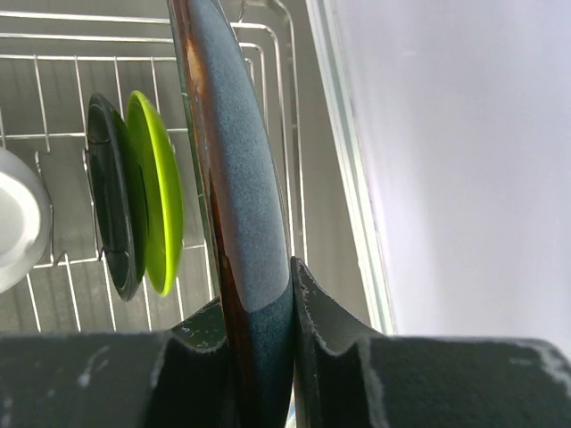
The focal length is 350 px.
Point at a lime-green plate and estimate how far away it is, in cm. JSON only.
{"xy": [147, 131], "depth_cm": 20.2}
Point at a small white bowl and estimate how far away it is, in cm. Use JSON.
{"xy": [24, 201], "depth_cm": 20.9}
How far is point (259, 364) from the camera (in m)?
0.078
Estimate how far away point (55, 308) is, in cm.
32.6
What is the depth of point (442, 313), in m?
0.388
